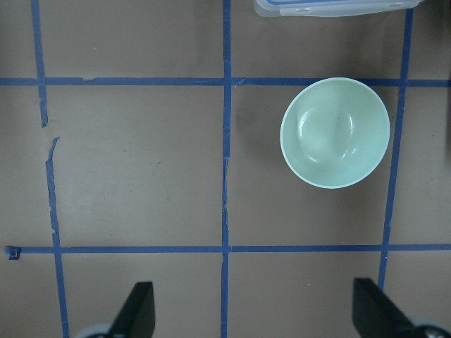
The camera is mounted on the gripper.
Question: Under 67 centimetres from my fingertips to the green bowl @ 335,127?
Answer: yes

